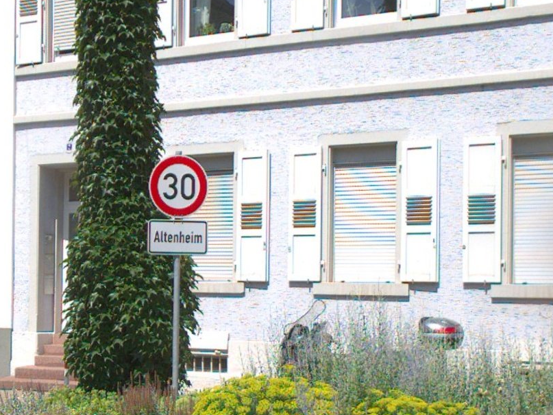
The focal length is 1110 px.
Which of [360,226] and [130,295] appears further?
[360,226]

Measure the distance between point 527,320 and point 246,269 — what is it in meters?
4.12

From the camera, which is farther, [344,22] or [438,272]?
[344,22]

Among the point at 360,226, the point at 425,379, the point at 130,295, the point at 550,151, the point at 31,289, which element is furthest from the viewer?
the point at 31,289

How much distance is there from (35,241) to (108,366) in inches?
285

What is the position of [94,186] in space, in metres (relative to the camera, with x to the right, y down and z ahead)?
(-1.97, -0.22, 11.96)

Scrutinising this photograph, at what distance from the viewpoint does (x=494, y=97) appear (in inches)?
608

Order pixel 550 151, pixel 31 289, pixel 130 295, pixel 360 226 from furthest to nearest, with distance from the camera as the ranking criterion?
pixel 31 289 > pixel 360 226 > pixel 550 151 > pixel 130 295

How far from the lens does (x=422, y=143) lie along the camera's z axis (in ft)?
51.8

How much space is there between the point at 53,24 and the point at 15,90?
125 cm

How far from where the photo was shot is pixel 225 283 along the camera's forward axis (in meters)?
16.9

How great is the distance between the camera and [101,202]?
39.1ft

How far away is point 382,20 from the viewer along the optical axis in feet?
53.9

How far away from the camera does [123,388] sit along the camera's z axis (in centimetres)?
1164

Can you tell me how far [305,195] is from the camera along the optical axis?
1643cm

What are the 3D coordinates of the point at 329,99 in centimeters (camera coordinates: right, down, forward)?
(76, -149, 1640)

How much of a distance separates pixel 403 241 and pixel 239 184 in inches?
106

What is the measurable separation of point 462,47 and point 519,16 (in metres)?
0.84

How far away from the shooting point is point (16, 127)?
18780 mm

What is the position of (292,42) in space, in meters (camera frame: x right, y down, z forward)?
(0.22, -2.31, 16.70)

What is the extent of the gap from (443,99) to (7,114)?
755 centimetres

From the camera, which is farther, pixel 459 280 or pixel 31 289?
pixel 31 289

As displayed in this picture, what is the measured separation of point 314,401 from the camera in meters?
8.64
